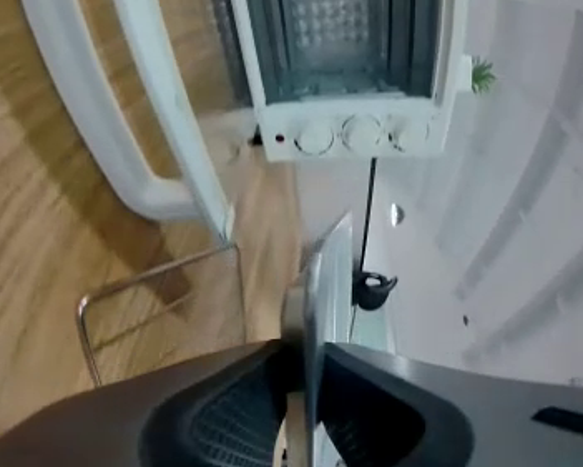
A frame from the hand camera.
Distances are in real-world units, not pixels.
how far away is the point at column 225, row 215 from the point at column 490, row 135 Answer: 464.7 centimetres
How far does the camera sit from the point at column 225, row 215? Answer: 14.4 centimetres
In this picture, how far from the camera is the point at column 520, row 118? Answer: 242.9 centimetres
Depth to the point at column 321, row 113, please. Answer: 28.2 centimetres
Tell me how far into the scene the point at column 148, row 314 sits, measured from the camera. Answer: 14.3 centimetres
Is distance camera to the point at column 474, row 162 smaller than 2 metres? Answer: Nope
